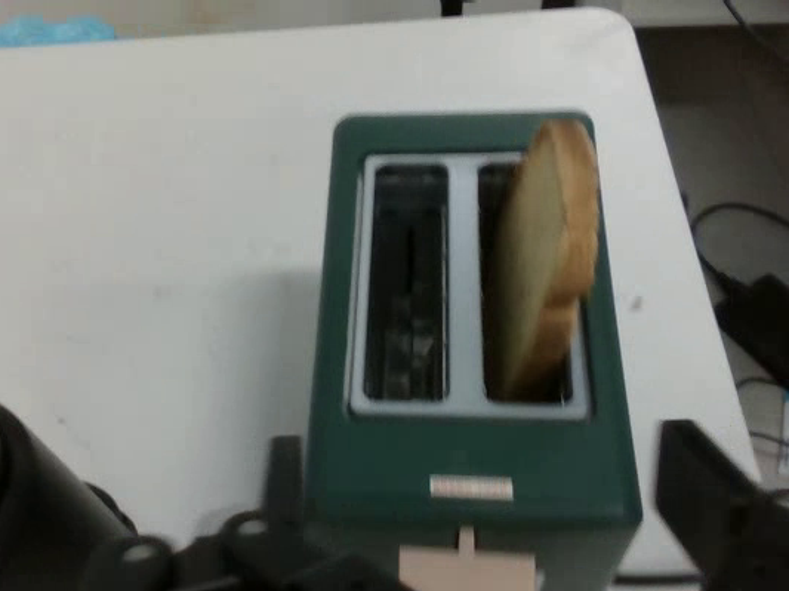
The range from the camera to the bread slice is 36.5 centimetres.
